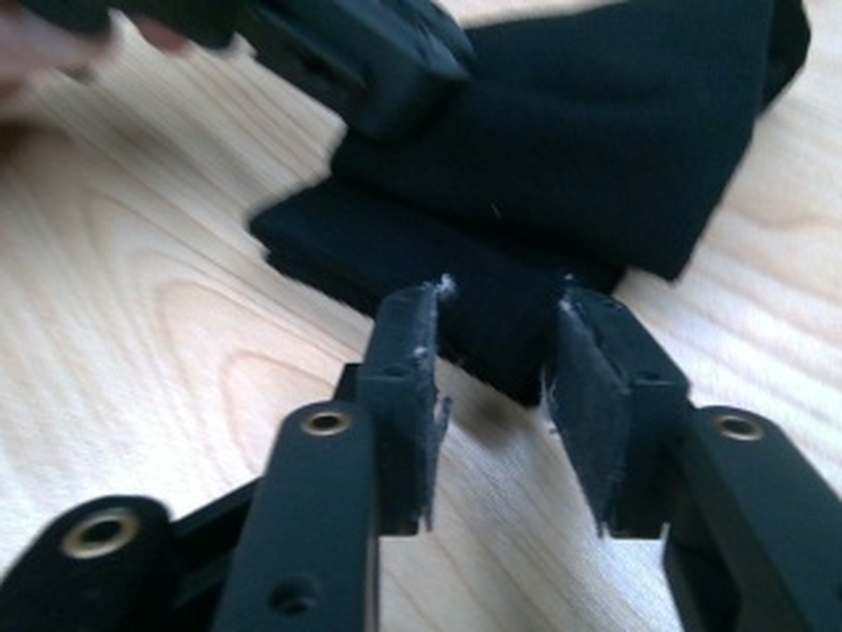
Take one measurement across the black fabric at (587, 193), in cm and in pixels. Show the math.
Real span: about 5.4 cm
Opposite edges: (476, 65), (656, 272)
Span in the image = sqrt((656 - 476)^2 + (272 - 65)^2) = 274 px
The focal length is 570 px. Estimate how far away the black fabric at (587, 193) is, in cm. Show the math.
Depth = focal length * real span / span in the image = 570 * 5.4 / 274 = 11.2 cm
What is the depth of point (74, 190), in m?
0.162
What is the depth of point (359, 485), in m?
0.056
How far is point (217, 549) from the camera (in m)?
0.061
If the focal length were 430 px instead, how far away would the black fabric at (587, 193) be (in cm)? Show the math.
Depth = focal length * real span / span in the image = 430 * 5.4 / 274 = 8.5 cm
